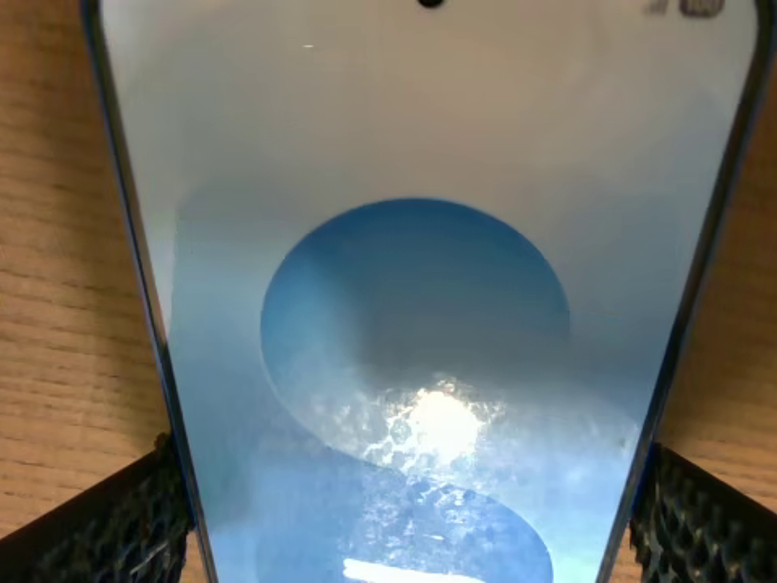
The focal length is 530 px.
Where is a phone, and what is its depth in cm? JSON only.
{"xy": [426, 172], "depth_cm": 6.6}
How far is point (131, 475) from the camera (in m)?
0.080
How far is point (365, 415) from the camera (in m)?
0.081
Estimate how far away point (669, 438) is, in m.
0.093
